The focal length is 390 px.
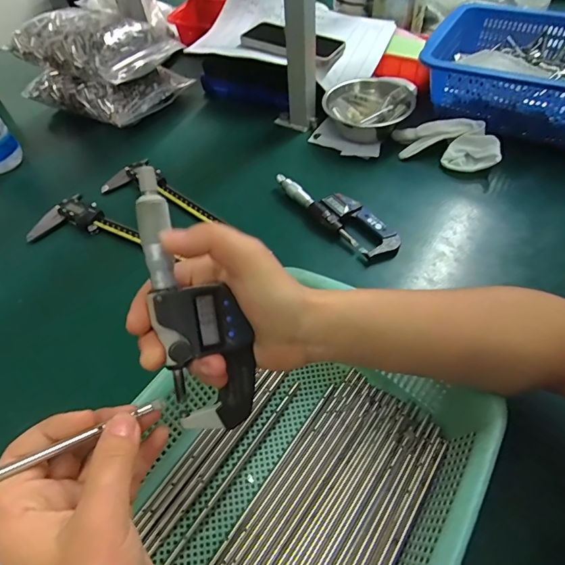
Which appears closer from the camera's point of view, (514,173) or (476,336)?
(476,336)

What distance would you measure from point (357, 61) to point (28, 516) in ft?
2.233

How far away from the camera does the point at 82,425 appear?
0.200 m

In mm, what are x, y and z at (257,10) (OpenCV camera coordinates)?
(-44, -485, 695)

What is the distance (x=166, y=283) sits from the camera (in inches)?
8.75

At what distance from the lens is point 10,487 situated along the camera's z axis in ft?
0.587

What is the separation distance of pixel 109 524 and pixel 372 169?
0.492m

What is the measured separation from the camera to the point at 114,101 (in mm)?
622

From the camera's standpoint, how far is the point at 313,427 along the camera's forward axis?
0.323 meters

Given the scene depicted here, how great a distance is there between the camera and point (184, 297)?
0.717ft

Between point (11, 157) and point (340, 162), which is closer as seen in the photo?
point (340, 162)

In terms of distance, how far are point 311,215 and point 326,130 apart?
0.194 metres

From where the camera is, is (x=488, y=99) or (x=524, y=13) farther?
(x=524, y=13)

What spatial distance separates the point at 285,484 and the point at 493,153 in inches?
18.69

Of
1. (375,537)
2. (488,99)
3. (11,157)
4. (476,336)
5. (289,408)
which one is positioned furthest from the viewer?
(11,157)

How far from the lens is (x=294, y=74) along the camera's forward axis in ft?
1.817

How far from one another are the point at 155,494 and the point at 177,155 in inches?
20.55

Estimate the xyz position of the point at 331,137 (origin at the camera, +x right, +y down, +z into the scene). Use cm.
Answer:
(7.4, -21.9, 59.0)

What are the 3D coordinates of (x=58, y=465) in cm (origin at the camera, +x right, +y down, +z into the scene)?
(-11.5, 9.4, 20.0)

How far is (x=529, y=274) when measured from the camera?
433 millimetres

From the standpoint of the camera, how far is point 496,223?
47.7 cm

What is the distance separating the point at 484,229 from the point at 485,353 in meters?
0.281

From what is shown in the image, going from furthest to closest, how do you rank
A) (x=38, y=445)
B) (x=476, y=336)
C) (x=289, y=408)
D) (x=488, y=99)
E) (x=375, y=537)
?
(x=488, y=99) > (x=289, y=408) > (x=375, y=537) > (x=476, y=336) > (x=38, y=445)
